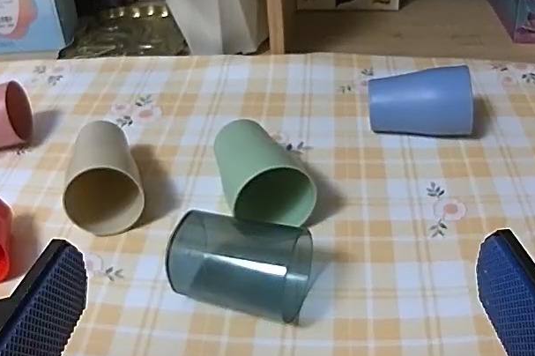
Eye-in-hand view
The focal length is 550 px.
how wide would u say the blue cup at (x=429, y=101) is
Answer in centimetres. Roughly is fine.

6 cm

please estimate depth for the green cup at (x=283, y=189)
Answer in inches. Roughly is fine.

19 in

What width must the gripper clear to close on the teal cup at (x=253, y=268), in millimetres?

63 mm

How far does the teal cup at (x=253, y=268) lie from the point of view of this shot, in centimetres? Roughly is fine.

35 cm

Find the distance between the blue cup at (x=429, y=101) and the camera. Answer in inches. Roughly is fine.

21 in

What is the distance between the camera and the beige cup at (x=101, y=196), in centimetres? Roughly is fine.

48 cm

